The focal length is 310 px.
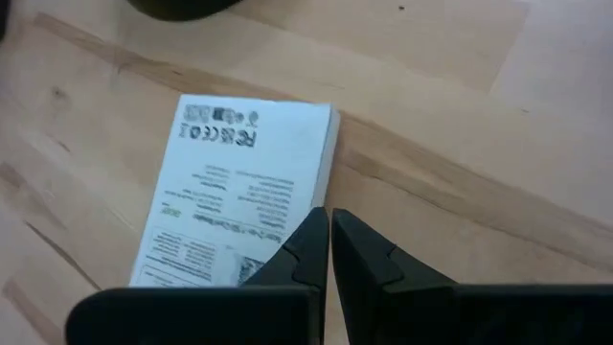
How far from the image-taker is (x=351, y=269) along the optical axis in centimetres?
8.1

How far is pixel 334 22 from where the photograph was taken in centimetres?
15.9

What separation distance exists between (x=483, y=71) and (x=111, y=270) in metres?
0.214

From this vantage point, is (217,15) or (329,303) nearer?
(329,303)

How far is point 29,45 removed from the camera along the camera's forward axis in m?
0.238

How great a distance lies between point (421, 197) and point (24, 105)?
10.96 inches

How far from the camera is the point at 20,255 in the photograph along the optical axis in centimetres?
19.9

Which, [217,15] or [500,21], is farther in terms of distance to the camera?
[217,15]

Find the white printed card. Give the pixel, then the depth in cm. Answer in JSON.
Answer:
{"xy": [235, 207], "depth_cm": 13.2}

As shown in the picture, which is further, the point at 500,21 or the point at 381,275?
the point at 500,21

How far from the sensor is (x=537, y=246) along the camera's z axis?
0.379 feet

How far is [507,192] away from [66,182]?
24.5 centimetres

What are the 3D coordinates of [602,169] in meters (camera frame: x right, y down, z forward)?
(0.110, -0.001, 0.114)

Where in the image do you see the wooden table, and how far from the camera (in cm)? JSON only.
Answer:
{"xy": [460, 144], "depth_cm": 13.0}

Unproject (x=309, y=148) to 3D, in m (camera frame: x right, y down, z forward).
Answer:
(0.002, -0.009, 0.124)

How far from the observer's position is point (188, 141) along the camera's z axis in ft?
0.484

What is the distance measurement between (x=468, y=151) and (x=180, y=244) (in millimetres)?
130

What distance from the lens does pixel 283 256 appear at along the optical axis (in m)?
0.070

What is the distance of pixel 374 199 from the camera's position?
0.137 metres
